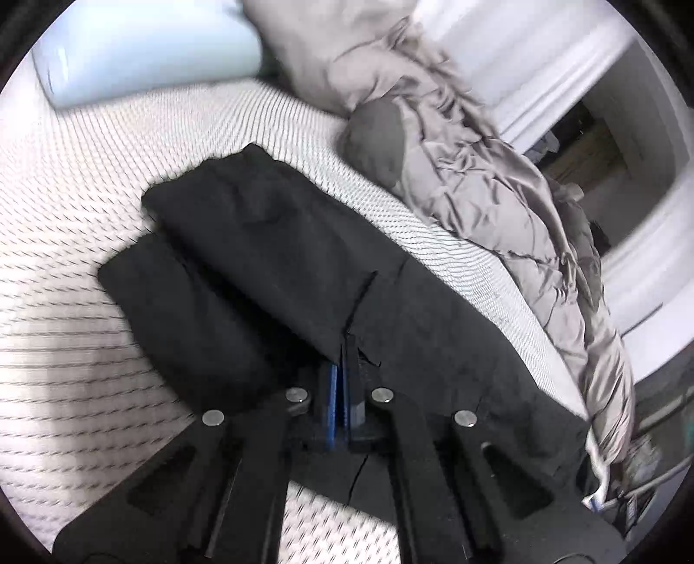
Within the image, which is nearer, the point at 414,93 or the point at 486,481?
the point at 486,481

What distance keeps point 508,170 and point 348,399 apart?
85.1 centimetres

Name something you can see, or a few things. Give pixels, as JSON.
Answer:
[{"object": "black pants", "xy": [269, 260]}, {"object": "crumpled grey comforter", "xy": [477, 173]}, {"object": "white hexagon-patterned mattress", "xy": [65, 182]}, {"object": "pale blue pillow", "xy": [143, 47]}]

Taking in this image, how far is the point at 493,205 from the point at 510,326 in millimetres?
304

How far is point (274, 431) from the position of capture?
6.5 centimetres

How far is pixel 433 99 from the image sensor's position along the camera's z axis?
539 millimetres

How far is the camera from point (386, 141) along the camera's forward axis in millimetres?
428

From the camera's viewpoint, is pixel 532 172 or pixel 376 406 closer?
pixel 376 406

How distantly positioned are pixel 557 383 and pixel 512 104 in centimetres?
179.8

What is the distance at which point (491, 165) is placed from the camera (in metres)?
0.630

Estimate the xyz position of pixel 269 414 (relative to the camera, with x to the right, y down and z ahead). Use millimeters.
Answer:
(-21, 41, 72)

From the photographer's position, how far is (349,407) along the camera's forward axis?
0.079 metres

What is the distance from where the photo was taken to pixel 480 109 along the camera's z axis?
0.615 m

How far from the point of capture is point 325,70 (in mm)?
427

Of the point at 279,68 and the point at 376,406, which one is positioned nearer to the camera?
the point at 376,406

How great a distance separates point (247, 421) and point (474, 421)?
0.069 metres

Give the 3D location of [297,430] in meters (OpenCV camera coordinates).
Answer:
(-0.013, 0.045, 0.071)

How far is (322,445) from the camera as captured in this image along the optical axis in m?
0.067
